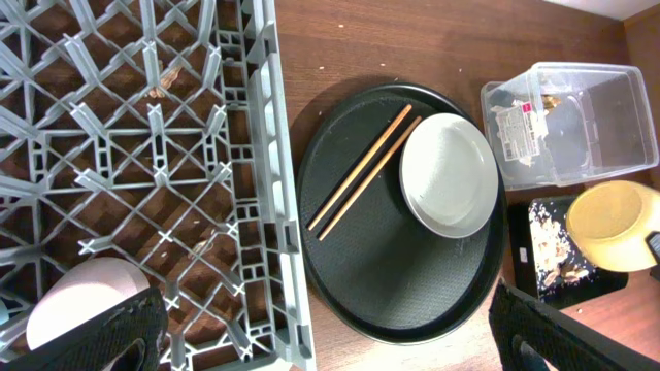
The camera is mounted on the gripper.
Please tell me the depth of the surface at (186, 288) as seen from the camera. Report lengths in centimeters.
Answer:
The depth is 34.8 cm.
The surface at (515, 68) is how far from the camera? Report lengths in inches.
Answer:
It's about 24.9 in away.
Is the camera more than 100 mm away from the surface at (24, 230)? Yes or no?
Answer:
yes
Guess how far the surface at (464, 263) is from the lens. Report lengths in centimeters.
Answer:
Roughly 51.8 cm.
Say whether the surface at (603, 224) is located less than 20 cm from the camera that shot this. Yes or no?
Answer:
no
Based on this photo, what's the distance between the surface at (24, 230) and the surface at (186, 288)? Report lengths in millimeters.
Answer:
Just about 149 mm.
